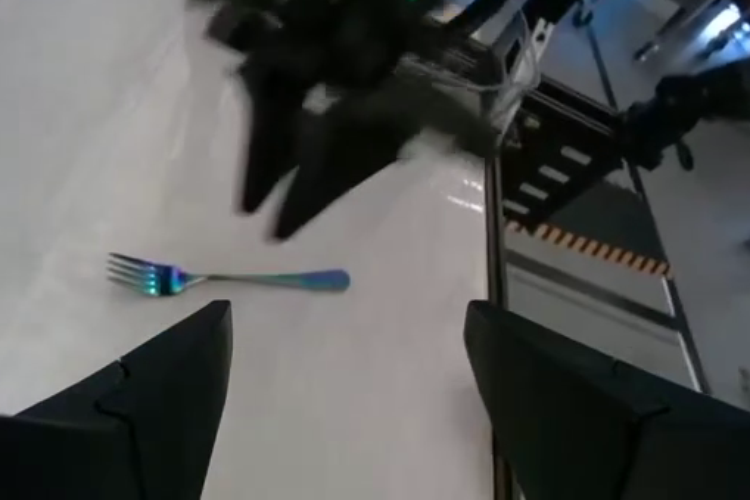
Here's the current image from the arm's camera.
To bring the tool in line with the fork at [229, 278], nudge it left.
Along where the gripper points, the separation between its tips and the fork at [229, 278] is 0.248 meters.
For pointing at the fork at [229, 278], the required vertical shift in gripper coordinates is down.
